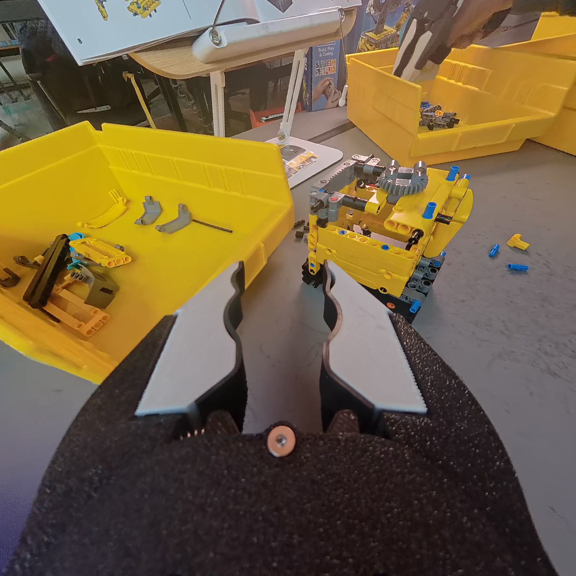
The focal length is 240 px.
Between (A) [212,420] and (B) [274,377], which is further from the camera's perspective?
(B) [274,377]

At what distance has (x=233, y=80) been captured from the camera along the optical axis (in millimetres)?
2012

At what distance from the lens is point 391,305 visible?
19.5 cm

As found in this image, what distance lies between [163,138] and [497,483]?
0.343m

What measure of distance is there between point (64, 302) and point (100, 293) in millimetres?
50

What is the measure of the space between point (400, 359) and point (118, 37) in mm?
301

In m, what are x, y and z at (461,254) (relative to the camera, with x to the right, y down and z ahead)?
(0.180, -0.035, 0.250)

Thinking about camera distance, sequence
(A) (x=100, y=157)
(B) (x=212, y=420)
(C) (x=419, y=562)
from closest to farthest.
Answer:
(C) (x=419, y=562) → (B) (x=212, y=420) → (A) (x=100, y=157)

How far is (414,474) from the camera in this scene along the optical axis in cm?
4.7

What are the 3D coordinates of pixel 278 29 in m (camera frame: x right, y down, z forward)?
(-0.010, -0.269, 0.252)

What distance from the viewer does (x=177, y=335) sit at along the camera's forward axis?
0.084 metres

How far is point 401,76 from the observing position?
41.8 cm

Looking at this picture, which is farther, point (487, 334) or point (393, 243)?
point (393, 243)

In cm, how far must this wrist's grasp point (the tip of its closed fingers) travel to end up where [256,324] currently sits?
8.3

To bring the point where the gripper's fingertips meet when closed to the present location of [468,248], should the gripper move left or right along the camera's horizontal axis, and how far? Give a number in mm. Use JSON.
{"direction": "right", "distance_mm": 190}

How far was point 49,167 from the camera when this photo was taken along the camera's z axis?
0.282 meters

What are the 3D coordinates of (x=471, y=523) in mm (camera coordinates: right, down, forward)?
(31, 40, 41)

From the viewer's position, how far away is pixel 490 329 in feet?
0.639

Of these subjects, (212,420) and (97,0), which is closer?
(212,420)

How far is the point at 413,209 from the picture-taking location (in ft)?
0.478

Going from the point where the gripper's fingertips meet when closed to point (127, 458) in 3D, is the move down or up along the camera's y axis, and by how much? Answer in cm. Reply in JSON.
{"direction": "down", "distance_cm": 5.1}

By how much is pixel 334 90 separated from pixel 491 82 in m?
0.307

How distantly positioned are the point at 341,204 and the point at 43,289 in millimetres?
291

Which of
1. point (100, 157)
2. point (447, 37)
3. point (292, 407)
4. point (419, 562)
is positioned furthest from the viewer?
point (447, 37)

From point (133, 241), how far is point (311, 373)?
10.73 inches

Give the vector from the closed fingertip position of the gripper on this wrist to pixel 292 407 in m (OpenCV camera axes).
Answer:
(0.003, 0.098, 0.017)

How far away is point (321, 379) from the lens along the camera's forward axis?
82mm
